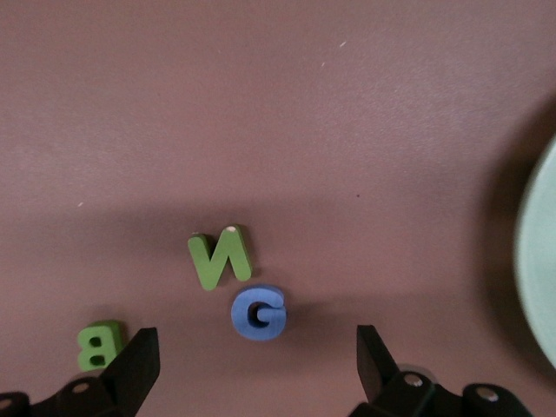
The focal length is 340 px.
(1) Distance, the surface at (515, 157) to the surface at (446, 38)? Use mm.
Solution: approximately 72 millimetres
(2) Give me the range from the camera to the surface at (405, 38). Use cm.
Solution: approximately 17.4 centimetres
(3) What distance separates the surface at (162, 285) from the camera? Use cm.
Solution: approximately 19.8 centimetres
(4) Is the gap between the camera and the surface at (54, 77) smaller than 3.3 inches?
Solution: no
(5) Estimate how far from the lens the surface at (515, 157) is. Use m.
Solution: approximately 0.176 metres
